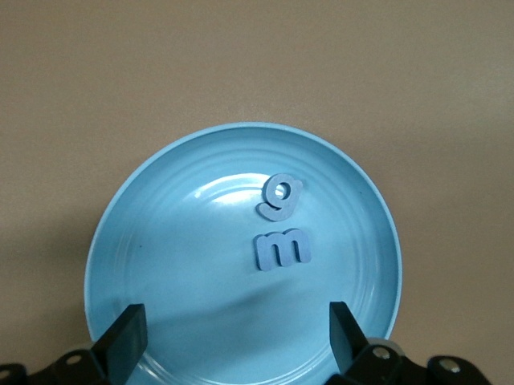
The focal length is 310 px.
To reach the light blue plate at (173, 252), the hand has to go left.
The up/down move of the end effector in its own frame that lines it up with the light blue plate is 0.018 m up.
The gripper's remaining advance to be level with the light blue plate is 0.038 m.
